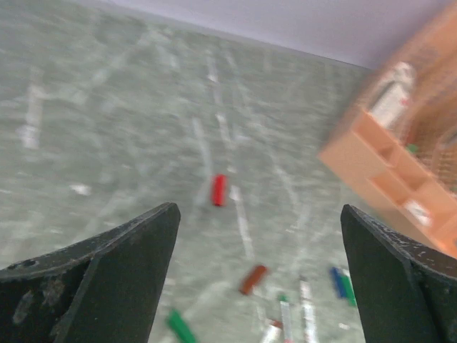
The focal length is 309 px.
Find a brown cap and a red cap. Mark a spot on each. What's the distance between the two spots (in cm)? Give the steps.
Brown cap: at (253, 279), depth ≈ 37.0 cm
Red cap: at (218, 190), depth ≈ 39.6 cm
Difference in the image plane ≈ 11.6 cm
Depth difference = 39.6 − 37.0 = 2.6 cm
Straight-line distance = √(difference in the image plane² + depth difference²) = √(11.6² + 2.6²) = 11.9 cm
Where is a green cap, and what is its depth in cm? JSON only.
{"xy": [183, 326], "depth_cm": 31.2}
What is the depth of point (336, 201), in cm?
50.2
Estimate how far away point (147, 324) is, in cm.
10.8
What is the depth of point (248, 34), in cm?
56.8
